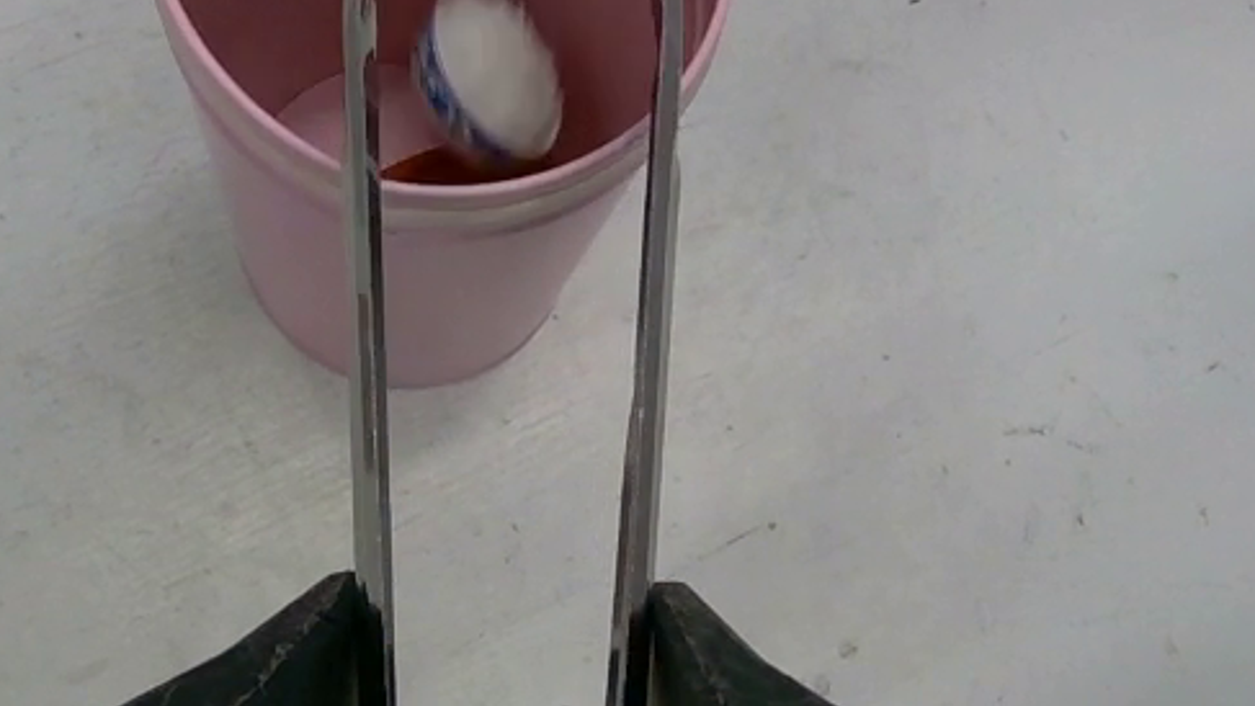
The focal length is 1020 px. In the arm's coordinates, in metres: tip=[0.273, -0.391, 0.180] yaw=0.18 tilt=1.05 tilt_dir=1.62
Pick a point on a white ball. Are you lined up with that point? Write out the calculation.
White ball: pixel (485, 68)
Where the gripper would land if lowered vertically: (411, 624)
Gap right in the image ≈ 0.008 m
Gap up in the image ≈ 0.132 m
Image right, in the arm's axes = (cos(yaw), sin(yaw)) = (cos(0.18), sin(0.18)) = (0.984, 0.179)
Image up, in the arm's axes = (-sin(yaw), cos(yaw)) = (-0.179, 0.984)
Move = gap right × image right + gap up × image up = 0.008 × (0.984, 0.179) + 0.132 × (-0.179, 0.984) = (-0.016, 0.131) m
Target = tip + move = (0.273, -0.391) + (-0.016, 0.131) = (0.257, -0.260) m
Length of the move = √((-0.016)² + 0.131²) = 0.132 m
Lined up (within 0.02 m)? 0.132 ≥ 0.02, so no
